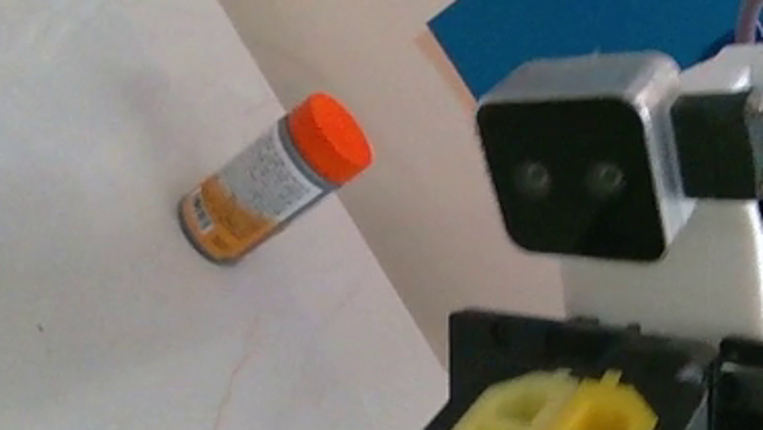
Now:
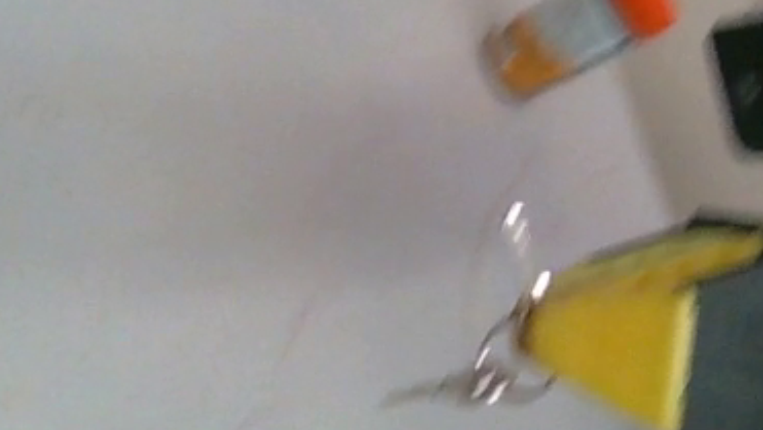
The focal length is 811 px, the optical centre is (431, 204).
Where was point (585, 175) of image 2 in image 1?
[320, 316]
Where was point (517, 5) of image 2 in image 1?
[209, 154]
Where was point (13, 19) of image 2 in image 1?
out of view
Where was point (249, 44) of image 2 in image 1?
out of view
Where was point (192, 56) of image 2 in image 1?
out of view
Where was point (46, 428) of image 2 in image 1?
out of view
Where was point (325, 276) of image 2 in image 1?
out of view
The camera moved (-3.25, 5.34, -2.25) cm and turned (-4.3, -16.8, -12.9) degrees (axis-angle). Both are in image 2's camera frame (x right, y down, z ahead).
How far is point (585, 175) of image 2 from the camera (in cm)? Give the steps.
Match in image 1: (320, 316)
Lens distortion: small
With the camera's turn undone = (320, 316) rotated by (4.3, 16.8, 12.9) degrees = (542, 254)
Shift in y = 254 - 175 = 79 px
Pixels from centre = 254 - 204 = 50 px
Depth = (focal length * move down - pixels from centre * move ahead) / shift = (811 * 5.34 - 50 * (-2.25)) / 79 = (4330.74 - (-112.5)) / 79 = 4443.24 / 79 = 56.2 cm
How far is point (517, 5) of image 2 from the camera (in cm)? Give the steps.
Match in image 1: (209, 154)
Lens distortion: small
With the camera's turn undone = (209, 154) rotated by (4.3, 16.8, 12.9) degrees = (472, 74)
Shift in y = 74 - 5 = 69 px
Pixels from centre = 74 - 204 = -130 px
Depth = (focal length * move down - pixels from centre * move ahead) / shift = (811 * 5.34 - (-130) * (-2.25)) / 69 = (4330.74 - 292.5) / 69 = 4038.24 / 69 = 58.5 cm
